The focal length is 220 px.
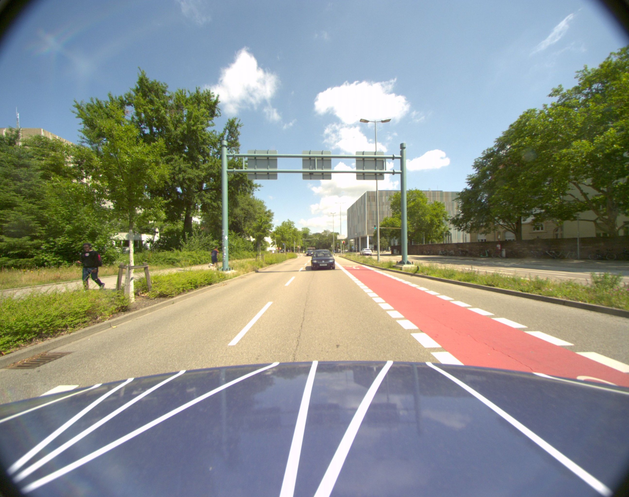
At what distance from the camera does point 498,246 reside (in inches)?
1179

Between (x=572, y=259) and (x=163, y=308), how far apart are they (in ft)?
114

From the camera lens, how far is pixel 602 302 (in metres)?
4.91

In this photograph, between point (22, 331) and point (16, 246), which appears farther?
point (16, 246)

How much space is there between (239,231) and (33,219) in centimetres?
2711

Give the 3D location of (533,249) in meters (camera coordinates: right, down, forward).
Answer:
(25.75, -0.22, 26.14)

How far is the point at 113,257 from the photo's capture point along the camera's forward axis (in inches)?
565

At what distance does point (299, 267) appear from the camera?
799 inches

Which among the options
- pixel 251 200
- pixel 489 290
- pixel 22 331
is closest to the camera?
pixel 22 331

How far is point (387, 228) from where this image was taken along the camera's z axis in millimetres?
51101

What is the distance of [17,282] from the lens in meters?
9.16

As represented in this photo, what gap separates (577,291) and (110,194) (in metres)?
13.1

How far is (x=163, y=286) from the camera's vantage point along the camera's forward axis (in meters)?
7.45

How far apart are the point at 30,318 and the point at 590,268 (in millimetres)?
28214

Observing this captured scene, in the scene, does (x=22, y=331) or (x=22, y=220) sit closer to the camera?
(x=22, y=331)

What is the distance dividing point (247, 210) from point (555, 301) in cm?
3530

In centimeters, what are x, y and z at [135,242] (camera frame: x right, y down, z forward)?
(-2743, -126, 3359)

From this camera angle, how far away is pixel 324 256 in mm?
19022

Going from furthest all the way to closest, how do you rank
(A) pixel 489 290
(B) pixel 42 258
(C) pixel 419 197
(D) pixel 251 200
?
(C) pixel 419 197 > (D) pixel 251 200 > (B) pixel 42 258 > (A) pixel 489 290

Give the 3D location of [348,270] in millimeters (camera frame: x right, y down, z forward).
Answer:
(2303, 1390, 15342)

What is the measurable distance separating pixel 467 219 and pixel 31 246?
1659 inches

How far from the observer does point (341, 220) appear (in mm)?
51404

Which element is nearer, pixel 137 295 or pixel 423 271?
pixel 137 295
